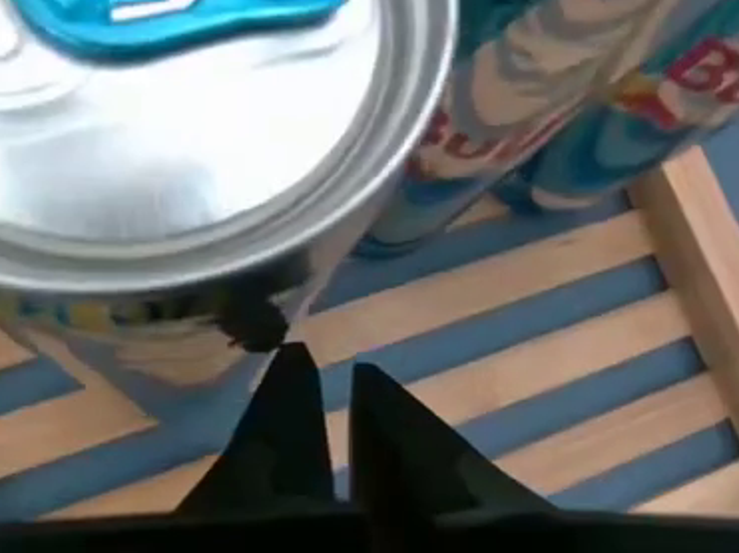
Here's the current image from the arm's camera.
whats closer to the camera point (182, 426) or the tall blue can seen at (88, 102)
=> The tall blue can seen at (88, 102).
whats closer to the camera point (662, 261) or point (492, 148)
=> Point (492, 148).
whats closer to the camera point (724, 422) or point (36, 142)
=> Point (36, 142).
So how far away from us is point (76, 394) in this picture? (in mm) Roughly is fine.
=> 161 mm.
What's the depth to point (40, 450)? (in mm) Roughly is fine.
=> 155 mm.
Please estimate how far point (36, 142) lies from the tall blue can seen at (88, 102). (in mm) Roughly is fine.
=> 6 mm.
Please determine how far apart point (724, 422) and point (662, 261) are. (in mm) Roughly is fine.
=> 51 mm.
